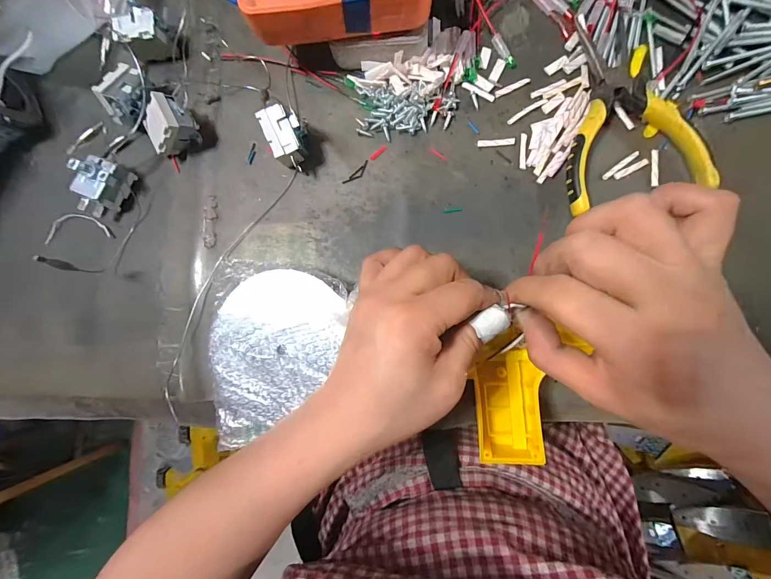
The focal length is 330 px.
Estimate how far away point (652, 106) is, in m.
0.232
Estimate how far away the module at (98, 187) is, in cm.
27.4
